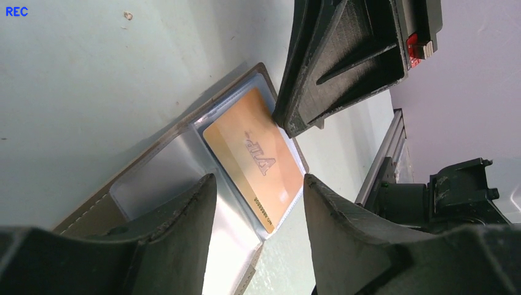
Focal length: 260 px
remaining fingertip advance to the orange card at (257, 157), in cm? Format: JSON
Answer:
{"answer_cm": 2.6}
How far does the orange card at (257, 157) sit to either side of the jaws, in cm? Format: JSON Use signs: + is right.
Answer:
{"right_cm": -0.1}
